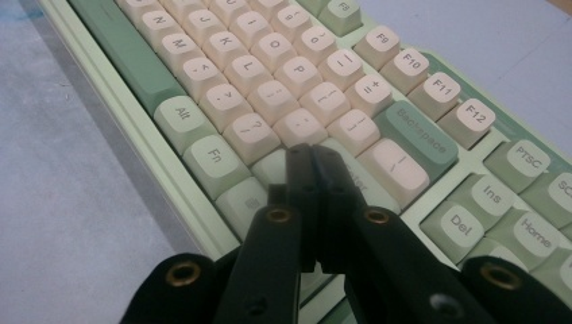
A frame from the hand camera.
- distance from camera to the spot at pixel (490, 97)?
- 0.15 m.
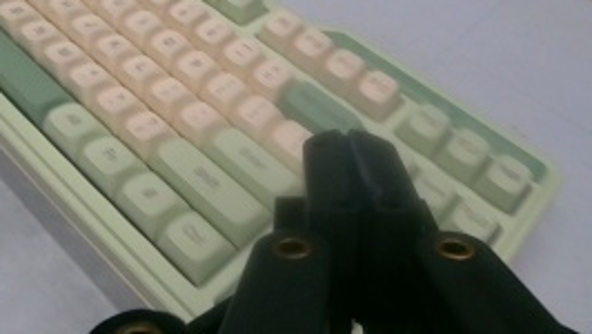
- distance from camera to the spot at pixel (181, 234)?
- 0.16 m.
